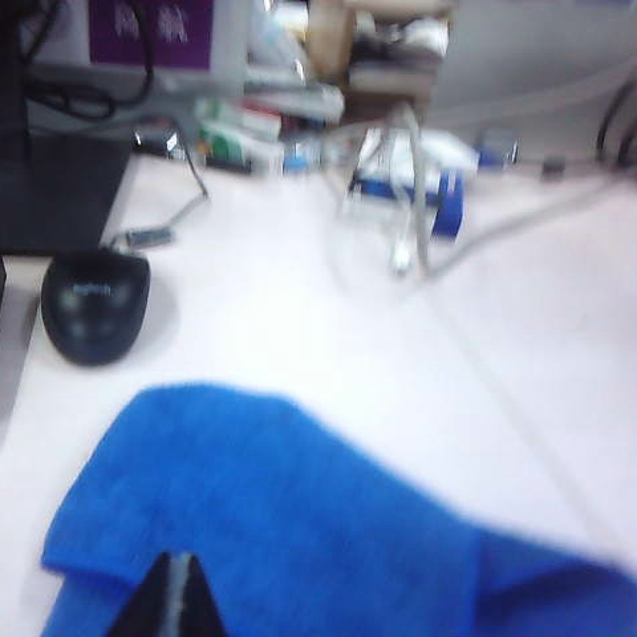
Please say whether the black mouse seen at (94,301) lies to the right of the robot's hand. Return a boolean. False
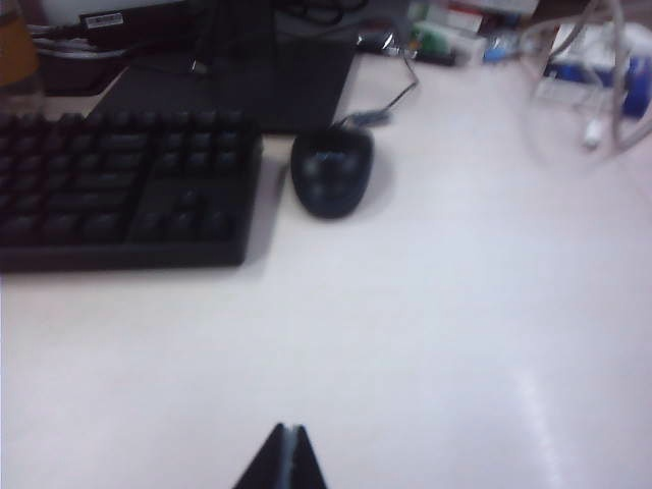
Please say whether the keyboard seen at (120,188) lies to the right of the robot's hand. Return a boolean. False
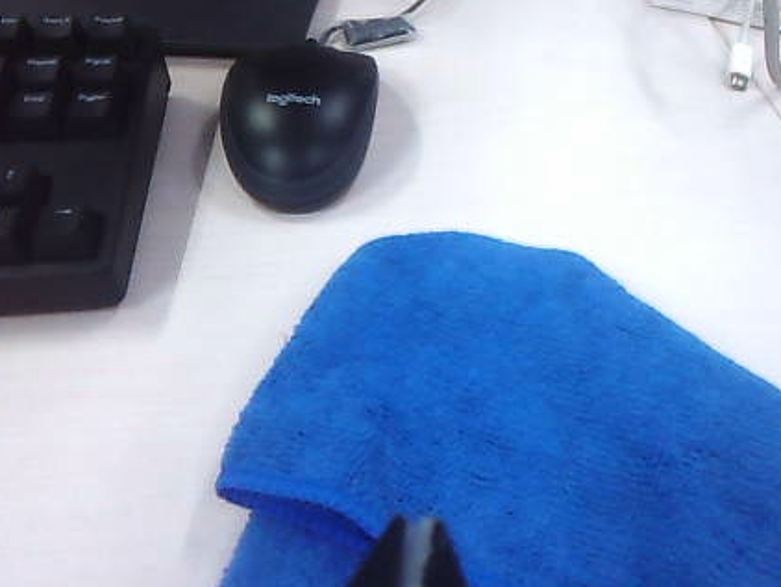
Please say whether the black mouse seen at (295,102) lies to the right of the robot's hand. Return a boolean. False
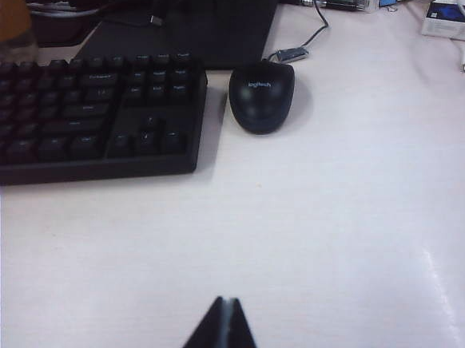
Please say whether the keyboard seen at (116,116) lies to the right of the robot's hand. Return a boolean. False
